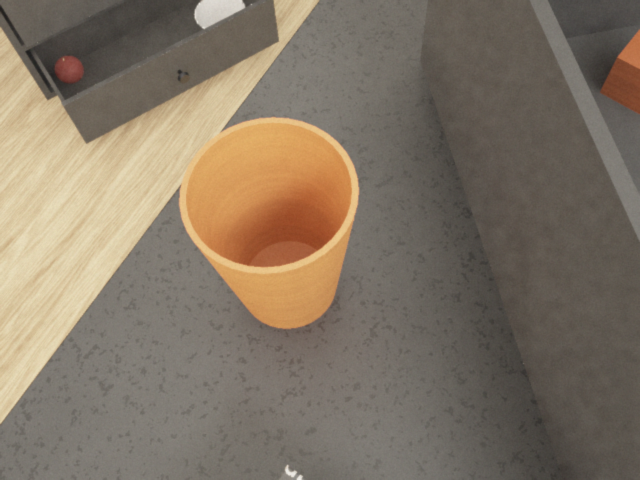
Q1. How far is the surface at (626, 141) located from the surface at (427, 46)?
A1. About 143mm apart.

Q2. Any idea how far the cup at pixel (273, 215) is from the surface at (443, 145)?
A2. I get 131mm.

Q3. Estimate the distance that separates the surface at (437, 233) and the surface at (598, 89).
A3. Roughly 156mm.

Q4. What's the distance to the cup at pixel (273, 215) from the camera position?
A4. It's roughly 403mm from the lens.

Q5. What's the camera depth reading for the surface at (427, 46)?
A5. It's 462mm away.

